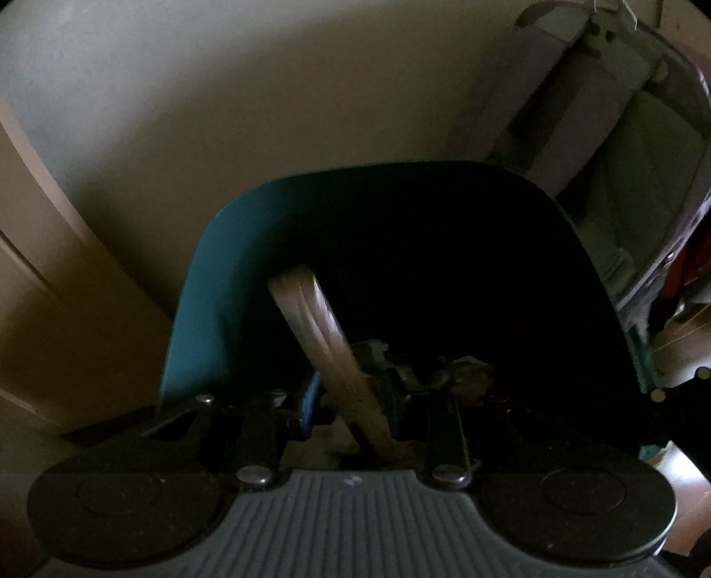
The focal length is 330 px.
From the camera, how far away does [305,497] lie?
55mm

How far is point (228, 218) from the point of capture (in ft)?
0.645

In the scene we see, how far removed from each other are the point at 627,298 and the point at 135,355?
834 mm

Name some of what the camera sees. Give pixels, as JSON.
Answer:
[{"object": "tan wrapper strip", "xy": [311, 320]}]

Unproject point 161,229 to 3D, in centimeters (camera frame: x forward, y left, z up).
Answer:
(49.5, 32.0, 10.9)

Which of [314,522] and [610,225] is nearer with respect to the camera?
[314,522]

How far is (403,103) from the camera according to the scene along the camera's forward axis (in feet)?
1.304

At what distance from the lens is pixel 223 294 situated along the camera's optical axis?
201 millimetres

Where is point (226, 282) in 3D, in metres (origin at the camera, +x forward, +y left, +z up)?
(0.204, 0.080, 0.008)

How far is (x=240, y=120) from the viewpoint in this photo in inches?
14.93

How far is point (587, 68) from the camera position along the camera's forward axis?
19.1 centimetres

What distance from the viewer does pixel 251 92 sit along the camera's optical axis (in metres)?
0.350

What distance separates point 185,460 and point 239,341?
0.512 feet

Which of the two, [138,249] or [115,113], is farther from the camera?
[138,249]

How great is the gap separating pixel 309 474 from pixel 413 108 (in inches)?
18.13

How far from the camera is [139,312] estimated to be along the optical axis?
1.720ft

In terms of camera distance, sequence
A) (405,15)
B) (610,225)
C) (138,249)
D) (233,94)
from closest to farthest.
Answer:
(610,225) → (405,15) → (233,94) → (138,249)

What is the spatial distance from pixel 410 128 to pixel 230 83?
25.4 centimetres
